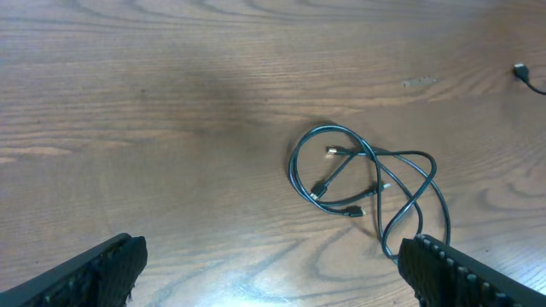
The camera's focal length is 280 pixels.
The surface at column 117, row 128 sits 39.1 centimeters from the camera.
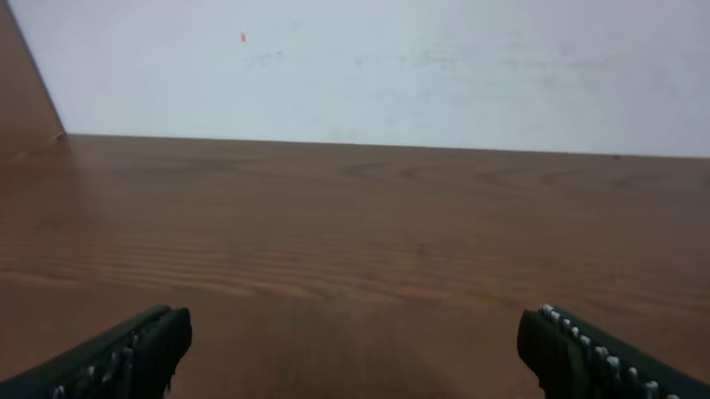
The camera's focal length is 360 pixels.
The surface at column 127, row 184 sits 49.6 centimeters from the camera.
